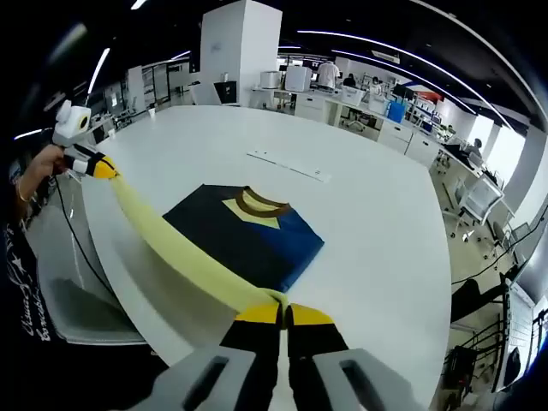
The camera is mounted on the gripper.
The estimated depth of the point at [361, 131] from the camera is 337 cm.
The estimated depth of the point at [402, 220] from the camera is 43 cm.
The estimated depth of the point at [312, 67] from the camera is 354 cm.
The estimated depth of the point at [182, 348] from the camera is 19 cm.
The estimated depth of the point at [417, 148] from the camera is 162 cm.
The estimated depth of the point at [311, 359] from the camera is 6 cm.
